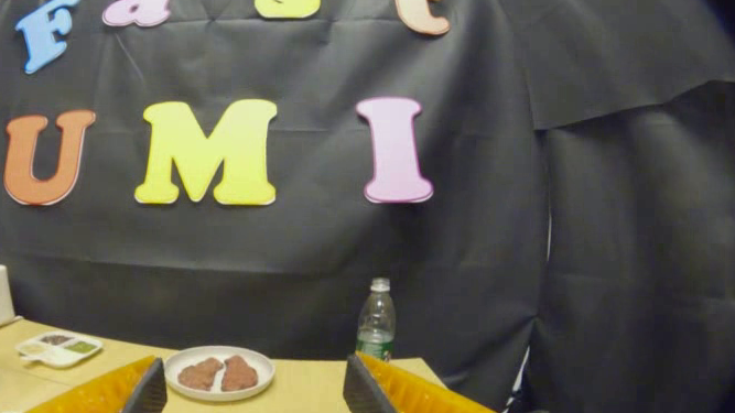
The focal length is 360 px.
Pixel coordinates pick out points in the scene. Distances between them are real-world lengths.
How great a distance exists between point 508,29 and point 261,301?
119.9 centimetres

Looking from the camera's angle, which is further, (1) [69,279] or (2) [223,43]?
(2) [223,43]

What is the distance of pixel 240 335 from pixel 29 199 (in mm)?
709

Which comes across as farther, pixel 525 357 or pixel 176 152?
pixel 525 357

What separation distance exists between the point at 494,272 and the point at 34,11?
5.696 feet

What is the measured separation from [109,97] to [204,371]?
32.37 inches

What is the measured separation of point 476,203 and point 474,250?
134 millimetres

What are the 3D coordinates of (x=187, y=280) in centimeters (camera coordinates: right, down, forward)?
(-42.0, 20.3, 74.4)

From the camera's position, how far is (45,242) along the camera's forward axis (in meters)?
0.620

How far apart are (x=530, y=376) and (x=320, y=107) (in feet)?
3.379

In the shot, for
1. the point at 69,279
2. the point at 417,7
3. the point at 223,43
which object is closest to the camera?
the point at 69,279

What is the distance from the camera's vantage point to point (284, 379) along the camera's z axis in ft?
1.865

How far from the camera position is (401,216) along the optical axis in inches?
33.79

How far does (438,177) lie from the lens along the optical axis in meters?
0.880

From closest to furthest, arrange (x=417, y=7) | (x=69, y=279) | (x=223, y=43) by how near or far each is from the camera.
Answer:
(x=69, y=279) < (x=223, y=43) < (x=417, y=7)

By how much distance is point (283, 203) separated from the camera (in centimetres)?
81.3

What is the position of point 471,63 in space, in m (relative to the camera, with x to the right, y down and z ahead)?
(0.333, -0.459, 0.929)

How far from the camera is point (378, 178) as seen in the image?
84.8 cm

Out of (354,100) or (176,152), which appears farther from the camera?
(354,100)

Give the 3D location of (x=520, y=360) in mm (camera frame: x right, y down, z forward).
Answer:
(501, 489, 901)

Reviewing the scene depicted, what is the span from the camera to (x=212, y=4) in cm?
82.6

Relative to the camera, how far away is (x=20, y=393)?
0.263 metres

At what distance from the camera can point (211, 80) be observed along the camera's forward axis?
815 millimetres
